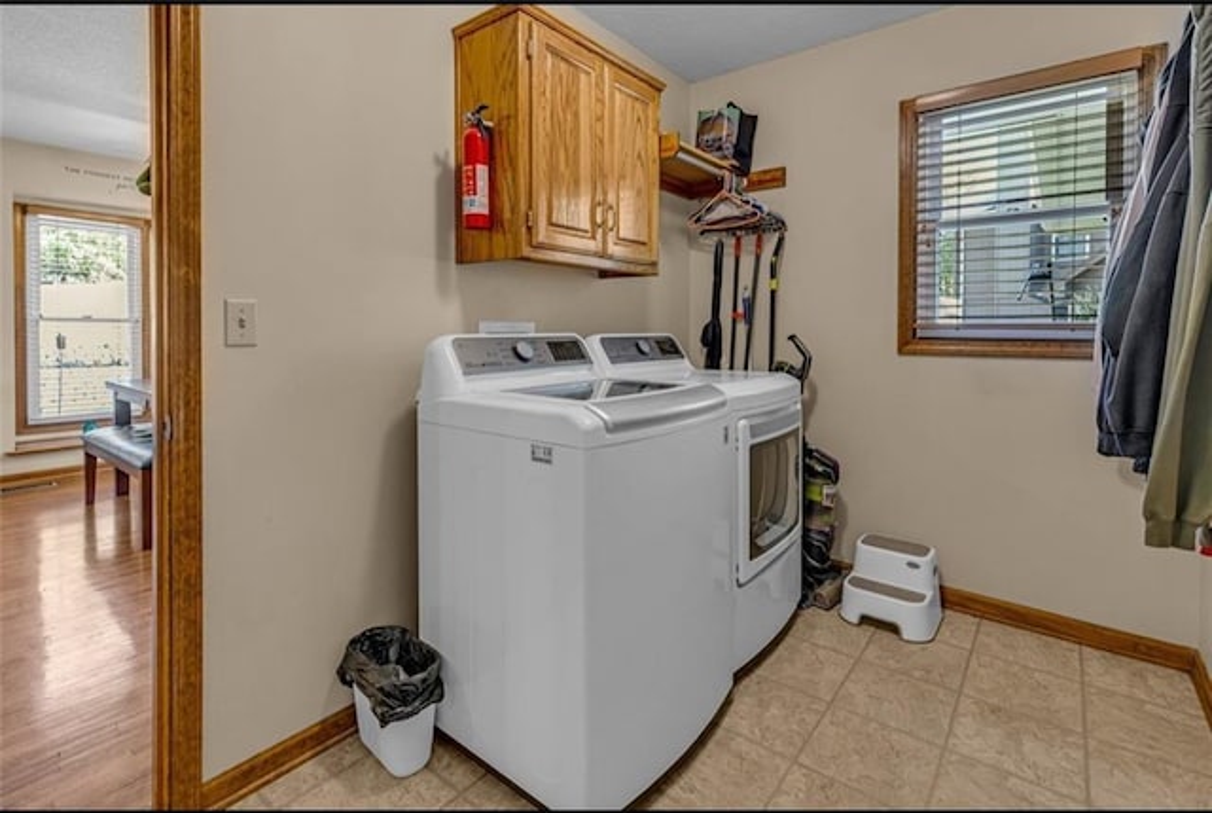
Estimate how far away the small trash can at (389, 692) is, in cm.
149.5
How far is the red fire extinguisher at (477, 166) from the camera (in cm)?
175.3
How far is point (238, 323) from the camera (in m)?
1.406
